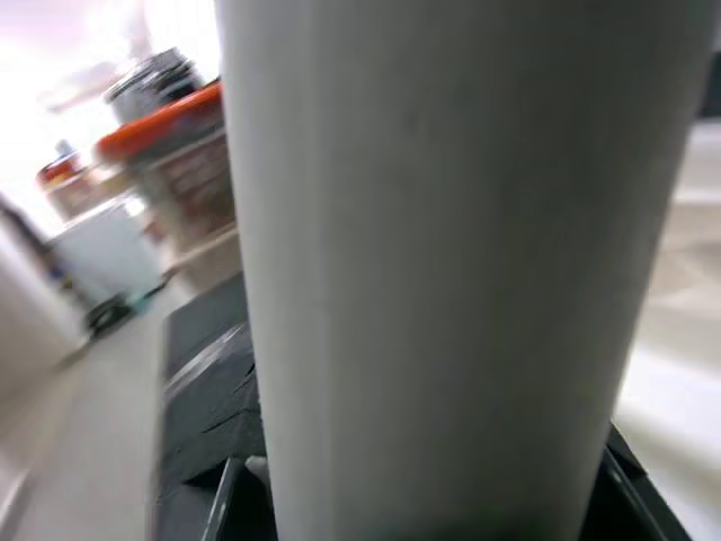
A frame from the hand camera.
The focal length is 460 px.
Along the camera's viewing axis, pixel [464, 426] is five centimetres out.
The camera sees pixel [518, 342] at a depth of five centimetres.
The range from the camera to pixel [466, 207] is four centimetres.
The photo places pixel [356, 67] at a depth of four centimetres.
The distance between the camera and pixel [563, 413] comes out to five centimetres.
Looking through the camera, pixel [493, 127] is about four centimetres away.
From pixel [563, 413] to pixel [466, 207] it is three centimetres.
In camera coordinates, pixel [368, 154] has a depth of four centimetres.
